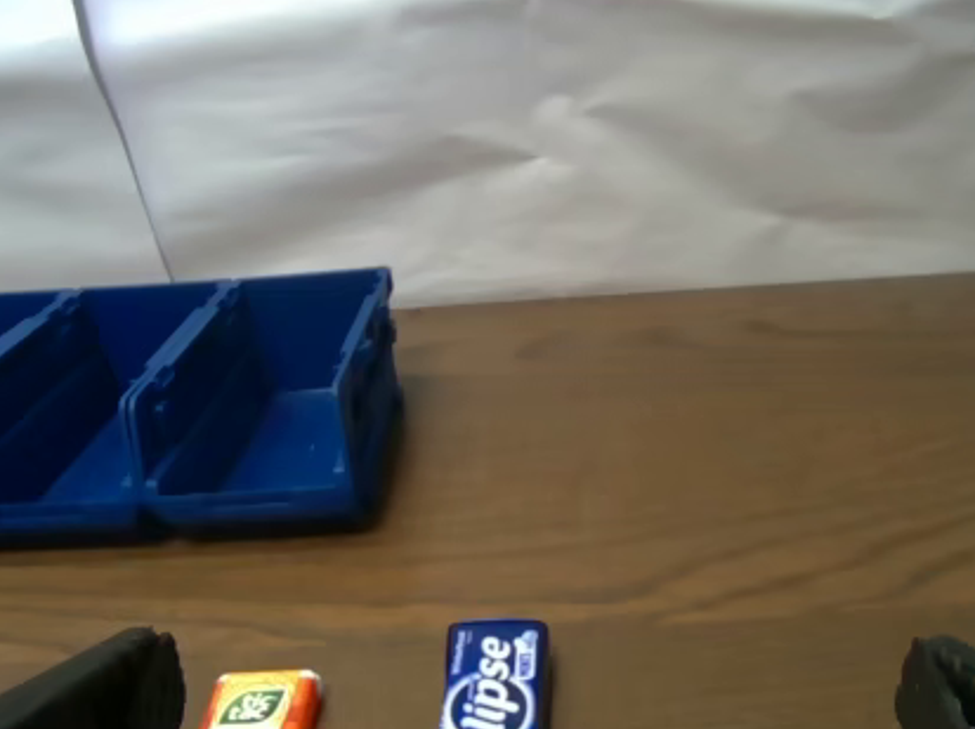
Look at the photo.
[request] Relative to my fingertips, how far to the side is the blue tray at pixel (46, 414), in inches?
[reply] left 10.9
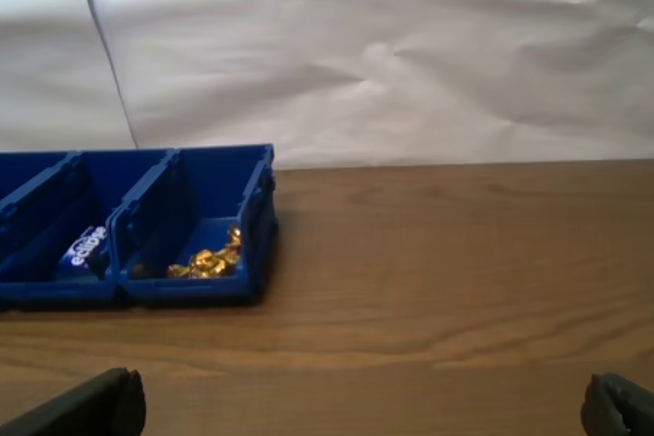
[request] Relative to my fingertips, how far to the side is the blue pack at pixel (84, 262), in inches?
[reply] left 9.3
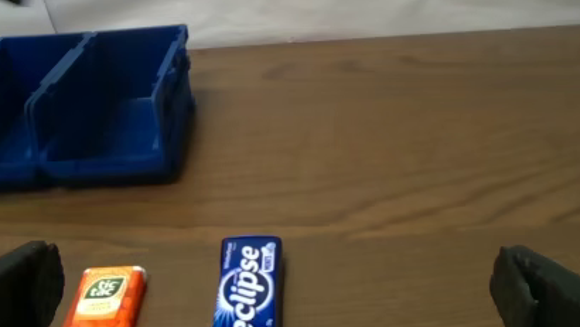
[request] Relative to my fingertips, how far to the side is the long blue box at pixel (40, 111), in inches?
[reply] left 7.3
